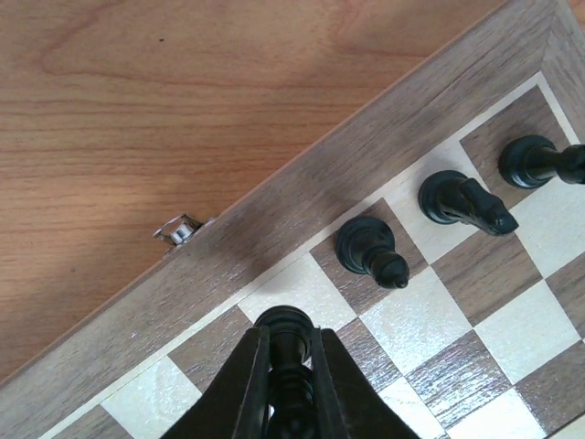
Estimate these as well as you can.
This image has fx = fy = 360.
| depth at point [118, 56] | 0.129 m |
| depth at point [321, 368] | 0.070 m |
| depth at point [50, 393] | 0.124 m |
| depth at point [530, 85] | 0.115 m |
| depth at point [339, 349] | 0.078 m |
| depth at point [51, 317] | 0.144 m |
